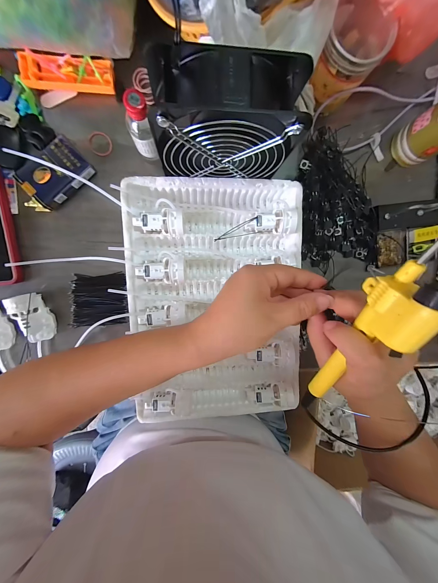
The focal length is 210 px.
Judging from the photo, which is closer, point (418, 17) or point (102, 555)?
point (102, 555)

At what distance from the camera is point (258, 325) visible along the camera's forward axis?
0.182 metres

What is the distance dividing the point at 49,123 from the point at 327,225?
48.4cm

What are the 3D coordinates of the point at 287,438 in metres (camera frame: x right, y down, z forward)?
(0.158, 0.339, 0.486)

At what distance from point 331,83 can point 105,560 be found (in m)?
0.543

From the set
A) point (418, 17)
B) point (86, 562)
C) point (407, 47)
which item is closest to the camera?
point (86, 562)

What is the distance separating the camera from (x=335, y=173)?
320mm

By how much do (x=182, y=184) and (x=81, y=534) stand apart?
0.360 metres

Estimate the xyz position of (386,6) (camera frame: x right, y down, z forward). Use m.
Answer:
(0.189, -0.321, 0.238)

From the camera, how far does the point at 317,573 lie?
17.4 cm

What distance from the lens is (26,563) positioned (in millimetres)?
146

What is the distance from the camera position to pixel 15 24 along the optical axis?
8.20 inches

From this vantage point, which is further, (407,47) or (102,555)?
(407,47)

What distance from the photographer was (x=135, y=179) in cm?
27.0

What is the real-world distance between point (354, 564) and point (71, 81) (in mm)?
614

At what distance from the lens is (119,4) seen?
0.777 feet

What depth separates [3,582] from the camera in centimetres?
13.3

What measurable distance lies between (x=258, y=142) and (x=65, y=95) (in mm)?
283

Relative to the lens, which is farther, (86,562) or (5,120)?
(5,120)

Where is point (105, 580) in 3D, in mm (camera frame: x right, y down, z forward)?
(-81, 205, 149)

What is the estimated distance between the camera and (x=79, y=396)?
186 millimetres

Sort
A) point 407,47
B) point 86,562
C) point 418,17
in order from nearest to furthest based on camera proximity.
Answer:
1. point 86,562
2. point 418,17
3. point 407,47

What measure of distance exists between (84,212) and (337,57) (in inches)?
15.05
